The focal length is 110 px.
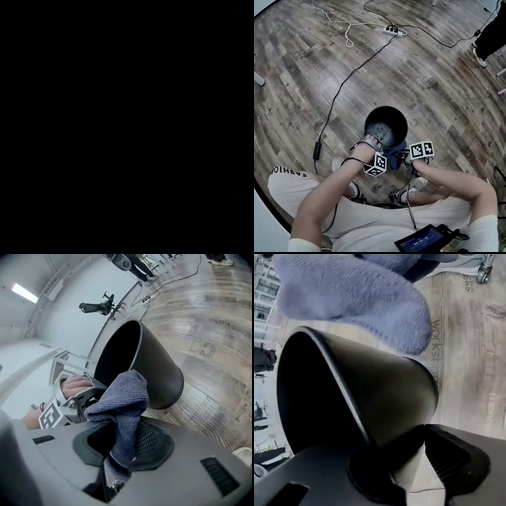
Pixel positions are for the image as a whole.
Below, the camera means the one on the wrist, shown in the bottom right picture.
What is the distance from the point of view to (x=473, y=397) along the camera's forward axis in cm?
19.3

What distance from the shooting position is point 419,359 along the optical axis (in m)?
0.266

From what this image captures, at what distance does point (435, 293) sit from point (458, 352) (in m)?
0.194

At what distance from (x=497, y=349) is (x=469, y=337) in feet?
0.269

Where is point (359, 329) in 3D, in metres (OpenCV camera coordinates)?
(-0.080, -0.180, 0.379)

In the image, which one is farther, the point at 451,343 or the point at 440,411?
the point at 440,411

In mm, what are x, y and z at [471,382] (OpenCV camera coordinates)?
(220, 9, 193)

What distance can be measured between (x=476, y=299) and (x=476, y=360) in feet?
0.600

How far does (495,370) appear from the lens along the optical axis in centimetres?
15.6

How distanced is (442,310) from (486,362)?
18.6cm

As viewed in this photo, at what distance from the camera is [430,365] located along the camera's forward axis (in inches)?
9.86

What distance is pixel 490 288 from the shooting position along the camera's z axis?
0.126 meters

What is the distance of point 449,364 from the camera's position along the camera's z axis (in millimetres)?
222

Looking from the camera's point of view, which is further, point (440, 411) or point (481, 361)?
point (440, 411)

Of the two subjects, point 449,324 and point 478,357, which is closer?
point 478,357

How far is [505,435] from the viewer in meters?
0.137

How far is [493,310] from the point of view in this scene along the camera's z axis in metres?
0.136
